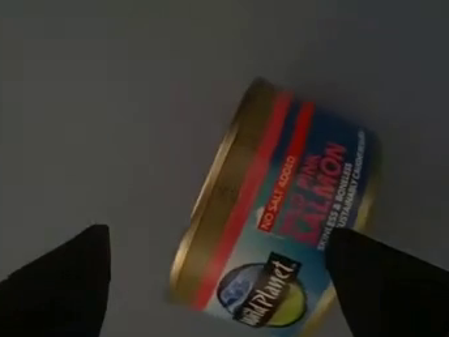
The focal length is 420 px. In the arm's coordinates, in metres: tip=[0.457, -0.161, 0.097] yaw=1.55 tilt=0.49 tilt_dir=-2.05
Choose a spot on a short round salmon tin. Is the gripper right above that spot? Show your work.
Short round salmon tin: at (290, 182)
Going straight down, the gripper lands at: (252, 230)
Gap right in the image ≈ 0.010 m
Gap up in the image ≈ 0.014 m
Image right, in the arm's axes = (cos(yaw), sin(yaw)) = (cos(1.55), sin(1.55)) = (0.021, 1.000)
Image up, in the arm's axes = (-sin(yaw), cos(yaw)) = (-1.000, 0.021)
Move = gap right · image right + gap up · image up = 0.010 · (0.021, 1.000) + 0.014 · (-1.000, 0.021) = (-0.014, 0.010) m
Target = tip + move = (0.457, -0.161) + (-0.014, 0.010) = (0.443, -0.151) m
Length of the move = √((-0.014)² + 0.010²) = 0.017 m
Lined up (within 0.02 m)? 0.017 < 0.02, so yes
